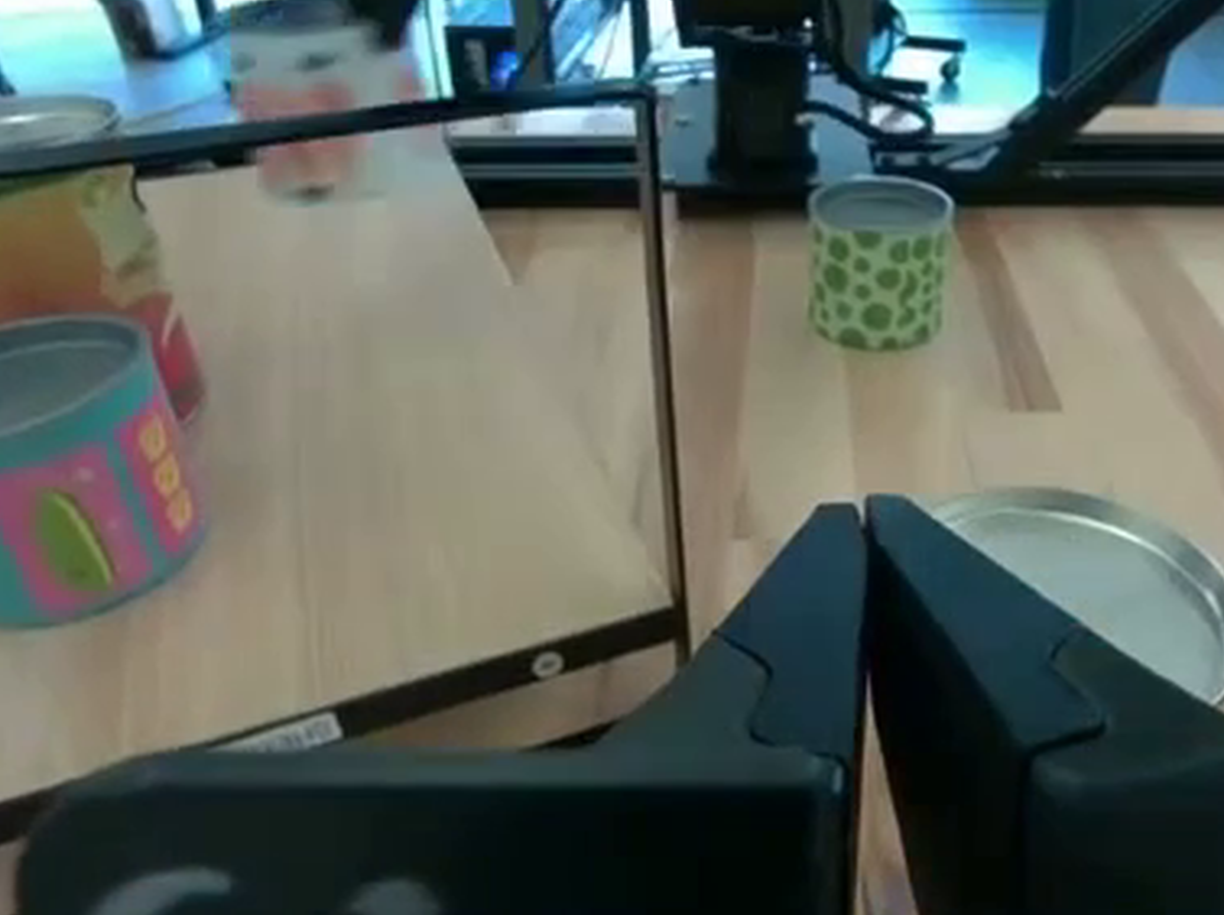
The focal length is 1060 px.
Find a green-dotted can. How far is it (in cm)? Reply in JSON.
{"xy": [884, 264], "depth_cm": 44.9}
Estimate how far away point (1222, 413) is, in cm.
42.3
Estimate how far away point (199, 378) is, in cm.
35.8
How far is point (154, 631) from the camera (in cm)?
26.4
